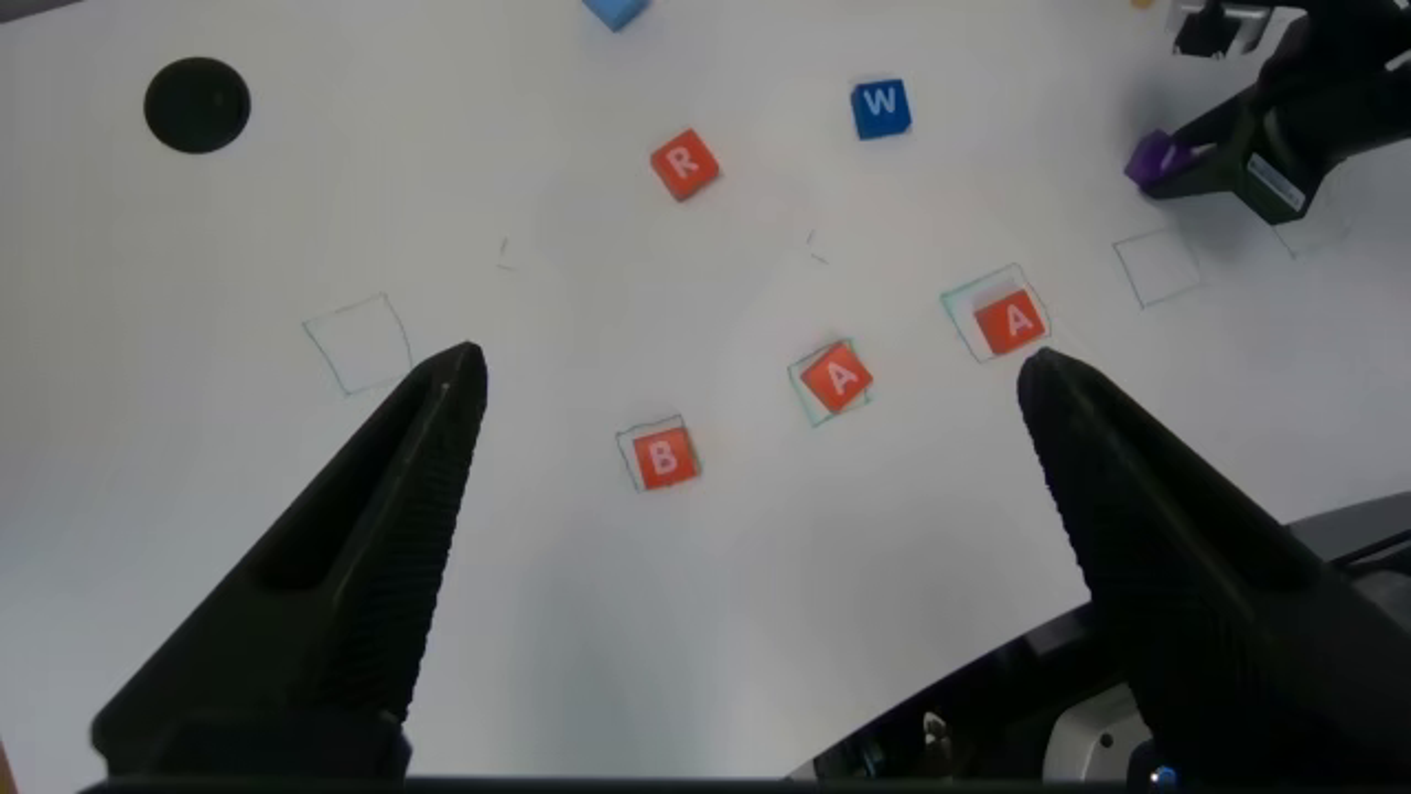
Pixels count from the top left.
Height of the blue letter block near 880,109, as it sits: 0.7 in
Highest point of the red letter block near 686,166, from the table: 0.7 in
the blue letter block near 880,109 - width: 1.3 in
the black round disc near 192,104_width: 2.2 in
